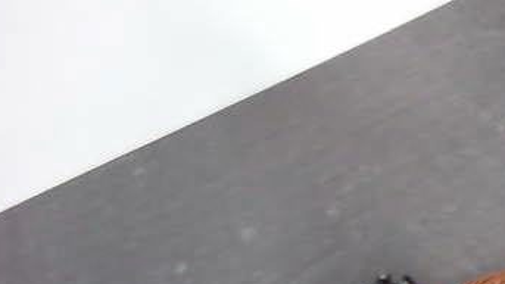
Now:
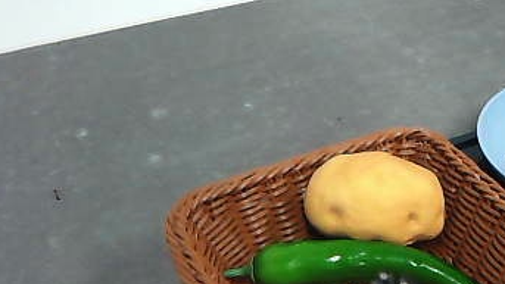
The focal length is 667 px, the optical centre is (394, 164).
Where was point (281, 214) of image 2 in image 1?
out of view
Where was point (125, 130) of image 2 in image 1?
[219, 260]
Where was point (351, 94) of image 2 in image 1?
[433, 186]
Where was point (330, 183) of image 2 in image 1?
out of view
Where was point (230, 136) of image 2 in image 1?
[320, 257]
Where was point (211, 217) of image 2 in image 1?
out of view
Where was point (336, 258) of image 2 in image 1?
out of view
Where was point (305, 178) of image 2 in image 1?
out of view
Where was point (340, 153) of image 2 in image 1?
out of view
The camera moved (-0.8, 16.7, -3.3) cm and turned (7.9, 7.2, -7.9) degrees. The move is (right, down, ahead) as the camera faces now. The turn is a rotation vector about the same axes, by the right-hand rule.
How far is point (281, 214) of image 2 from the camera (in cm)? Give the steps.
Match in image 1: out of view, so can't triangulate
Depth by eye ~ 44.4 cm
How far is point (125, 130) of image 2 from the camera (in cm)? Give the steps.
Match in image 1: (219, 260)
Lens distortion: small
With the camera's turn undone = (219, 260) rotated by (-7.9, -7.2, 7.9) degrees = (100, 329)
Disparity in y = 329 - 130 = 199 px
Pixels from centre = 329 - 164 = 165 px
Depth = (focal length * move down - pixels from centre * move ahead) / disparity = (667 * 16.7 - 165 * (-3.3)) / 199 = (11138.9 - (-544.5)) / 199 = 11683.4 / 199 = 58.7 cm
